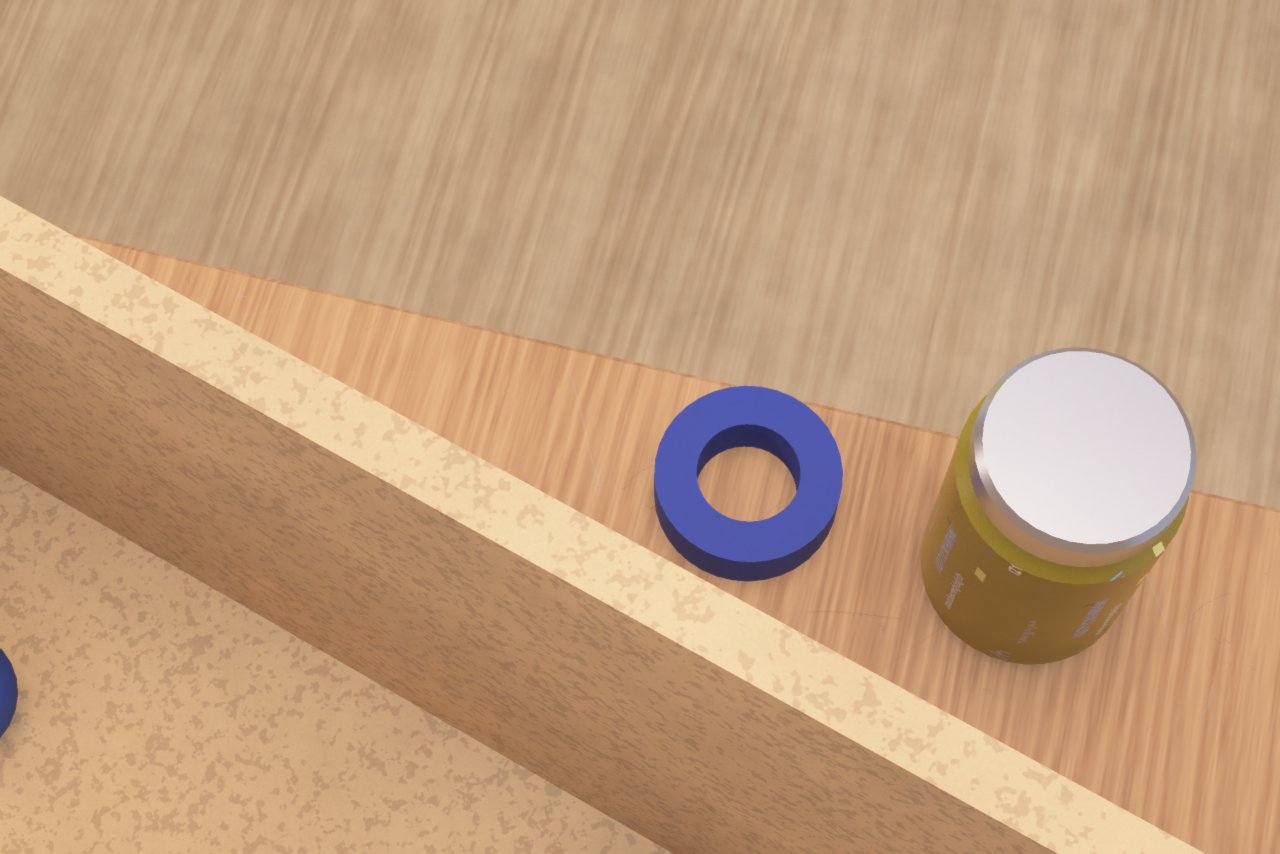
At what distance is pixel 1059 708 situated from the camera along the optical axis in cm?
63.4

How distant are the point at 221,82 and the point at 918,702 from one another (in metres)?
1.228

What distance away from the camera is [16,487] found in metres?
0.659

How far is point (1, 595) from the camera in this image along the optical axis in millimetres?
645

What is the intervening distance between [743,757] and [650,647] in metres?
0.052

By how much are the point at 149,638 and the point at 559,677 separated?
195mm

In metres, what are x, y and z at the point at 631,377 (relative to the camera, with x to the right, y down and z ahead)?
(-0.003, -0.016, 0.675)

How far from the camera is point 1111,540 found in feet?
1.782

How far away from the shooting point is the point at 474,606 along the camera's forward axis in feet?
1.575

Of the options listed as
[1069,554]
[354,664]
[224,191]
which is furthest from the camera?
[224,191]

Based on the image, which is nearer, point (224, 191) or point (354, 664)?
point (354, 664)

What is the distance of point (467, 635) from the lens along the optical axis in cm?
51.0

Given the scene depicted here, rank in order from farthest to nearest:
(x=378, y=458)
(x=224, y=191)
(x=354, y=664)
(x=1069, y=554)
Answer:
(x=224, y=191), (x=354, y=664), (x=1069, y=554), (x=378, y=458)

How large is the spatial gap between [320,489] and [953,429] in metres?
1.014

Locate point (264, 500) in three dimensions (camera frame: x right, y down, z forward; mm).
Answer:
(-90, 18, 502)

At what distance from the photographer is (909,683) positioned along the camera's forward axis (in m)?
0.637

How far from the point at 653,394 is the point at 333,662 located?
133 mm

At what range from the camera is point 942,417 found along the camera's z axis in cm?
143.9

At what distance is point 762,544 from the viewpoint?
0.634 m

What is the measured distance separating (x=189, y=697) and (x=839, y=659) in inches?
11.18

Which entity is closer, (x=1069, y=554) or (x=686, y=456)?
(x=1069, y=554)

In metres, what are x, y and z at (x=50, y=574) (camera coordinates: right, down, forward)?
(-0.182, 0.046, 0.648)

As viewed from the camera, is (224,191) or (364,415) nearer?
(364,415)
